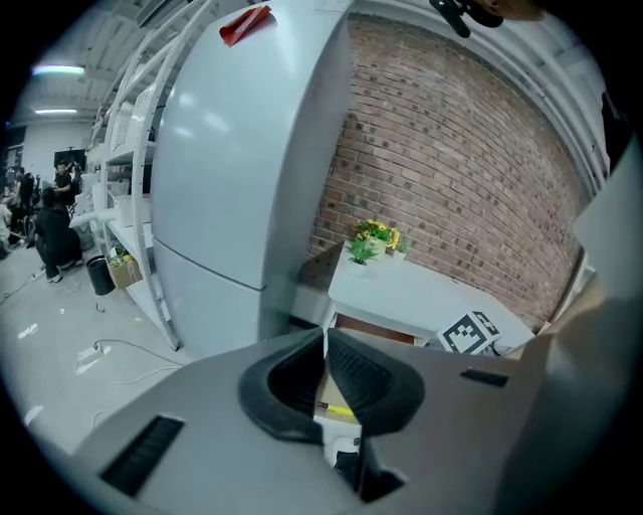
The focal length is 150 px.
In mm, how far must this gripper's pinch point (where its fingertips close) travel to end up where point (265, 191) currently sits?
265

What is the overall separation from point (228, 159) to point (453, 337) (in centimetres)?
52.0

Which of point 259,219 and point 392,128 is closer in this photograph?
point 259,219

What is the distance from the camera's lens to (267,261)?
0.337m

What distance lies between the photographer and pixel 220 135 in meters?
0.239

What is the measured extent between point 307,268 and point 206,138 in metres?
0.843

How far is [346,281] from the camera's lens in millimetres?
402

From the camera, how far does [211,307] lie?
40.2 centimetres

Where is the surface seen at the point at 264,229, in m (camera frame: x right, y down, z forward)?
(-0.115, -0.054, 0.294)

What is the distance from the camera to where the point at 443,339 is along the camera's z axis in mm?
182

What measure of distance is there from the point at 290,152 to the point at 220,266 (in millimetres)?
312

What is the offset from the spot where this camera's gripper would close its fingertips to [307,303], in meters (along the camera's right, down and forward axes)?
(-0.108, 0.288, 0.967)

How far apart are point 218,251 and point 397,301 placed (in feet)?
1.569

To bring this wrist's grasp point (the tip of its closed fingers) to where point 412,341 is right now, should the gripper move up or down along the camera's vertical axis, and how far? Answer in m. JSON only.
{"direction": "down", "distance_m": 0.230}

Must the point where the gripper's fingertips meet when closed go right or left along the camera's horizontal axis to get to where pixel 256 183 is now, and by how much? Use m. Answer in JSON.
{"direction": "left", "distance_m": 0.134}

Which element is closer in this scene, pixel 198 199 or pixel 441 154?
pixel 198 199

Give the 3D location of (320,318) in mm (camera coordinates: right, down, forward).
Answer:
(-4, 466, 1096)

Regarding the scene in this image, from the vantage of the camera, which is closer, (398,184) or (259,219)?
(259,219)

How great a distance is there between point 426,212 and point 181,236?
1095mm

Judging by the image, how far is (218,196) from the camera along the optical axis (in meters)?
0.285

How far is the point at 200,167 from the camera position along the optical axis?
10.59 inches

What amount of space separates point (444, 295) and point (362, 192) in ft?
2.115

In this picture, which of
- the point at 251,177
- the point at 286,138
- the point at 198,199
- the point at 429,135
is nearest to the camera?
the point at 286,138

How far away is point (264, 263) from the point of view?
0.325m

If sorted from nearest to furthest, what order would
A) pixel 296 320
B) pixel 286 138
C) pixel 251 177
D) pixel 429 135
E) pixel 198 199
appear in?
1. pixel 286 138
2. pixel 251 177
3. pixel 198 199
4. pixel 429 135
5. pixel 296 320

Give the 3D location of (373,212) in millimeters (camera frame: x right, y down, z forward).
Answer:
(289, -246, 808)

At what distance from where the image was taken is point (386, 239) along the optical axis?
2.362 ft
